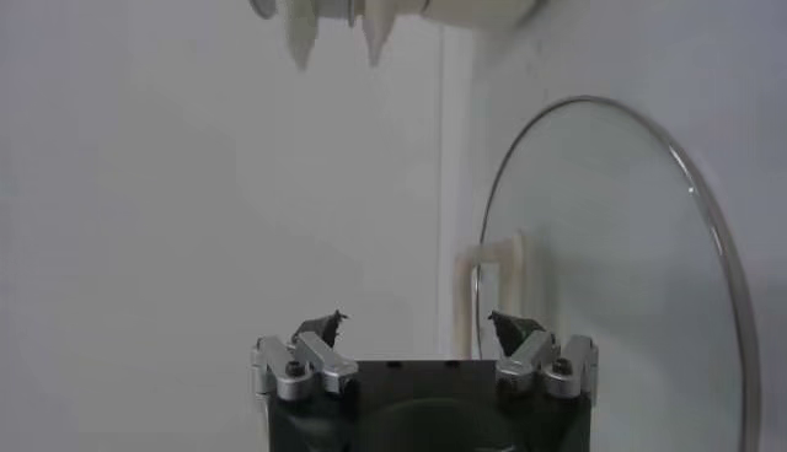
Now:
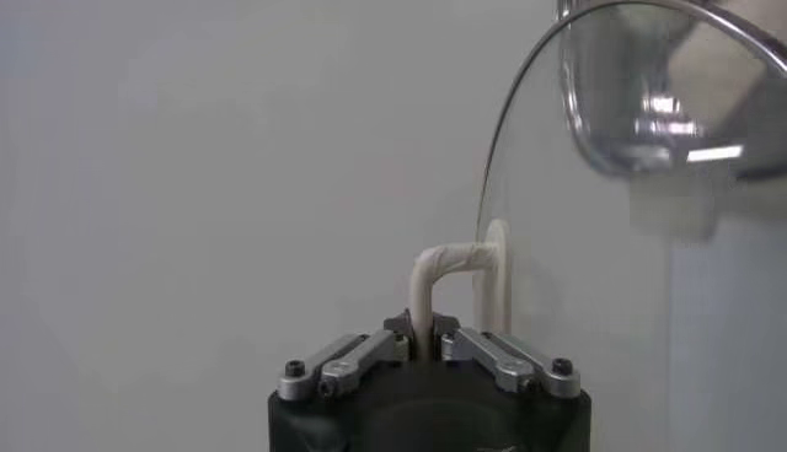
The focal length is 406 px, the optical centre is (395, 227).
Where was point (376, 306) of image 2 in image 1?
[146, 212]
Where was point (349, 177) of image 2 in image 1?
[117, 79]
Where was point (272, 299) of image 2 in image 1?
[26, 203]
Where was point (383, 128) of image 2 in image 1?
[153, 32]
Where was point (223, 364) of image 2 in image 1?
out of view
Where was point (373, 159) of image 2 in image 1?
[143, 62]
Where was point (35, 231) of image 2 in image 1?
out of view
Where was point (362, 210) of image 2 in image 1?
[131, 113]
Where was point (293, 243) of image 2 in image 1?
[52, 144]
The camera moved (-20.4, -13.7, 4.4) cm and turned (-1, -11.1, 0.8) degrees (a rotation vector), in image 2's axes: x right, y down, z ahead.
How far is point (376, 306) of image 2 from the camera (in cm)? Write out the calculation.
Same point in image 1: (146, 212)
Lens distortion: small
Without the rotation = (146, 212) rotated by (1, 11.1, -0.8) degrees = (244, 209)
Shift in x = 244 - 376 = -132 px
Pixels from centre = 244 - 395 = -151 px
Depth = (focal length * move right - pixels from centre * move ahead) / shift = (406 * (-20.4) - (-151) * 4.4) / (-132) = (-8282.4 - (-664.4)) / (-132) = -7618 / (-132) = 57.7 cm
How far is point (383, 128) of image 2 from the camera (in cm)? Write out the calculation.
Same point in image 1: (153, 32)
Lens distortion: small
Without the rotation = (153, 32) rotated by (1, 11.1, -0.8) degrees = (246, 44)
Shift in x = 246 - 383 = -137 px
Pixels from centre = 246 - 395 = -149 px
Depth = (focal length * move right - pixels from centre * move ahead) / shift = (406 * (-20.4) - (-149) * 4.4) / (-137) = (-8282.4 - (-655.6)) / (-137) = -7626.8 / (-137) = 55.7 cm
